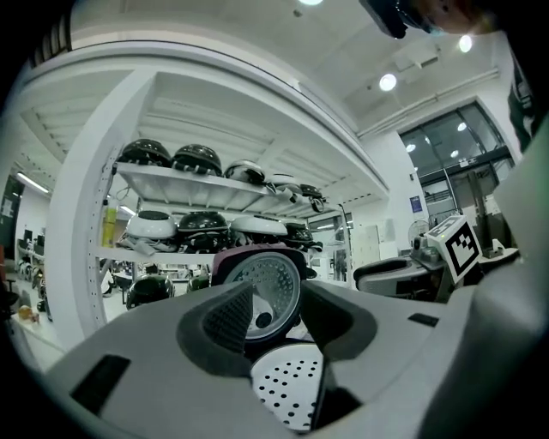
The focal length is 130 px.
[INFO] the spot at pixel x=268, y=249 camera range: 293 millimetres
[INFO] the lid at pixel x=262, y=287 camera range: 292 millimetres
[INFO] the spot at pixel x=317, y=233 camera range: 5817 millimetres
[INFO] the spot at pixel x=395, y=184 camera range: 2967 millimetres
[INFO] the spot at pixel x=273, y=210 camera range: 1418 millimetres
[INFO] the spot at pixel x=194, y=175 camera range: 600 millimetres
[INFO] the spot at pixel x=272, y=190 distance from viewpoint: 844 millimetres
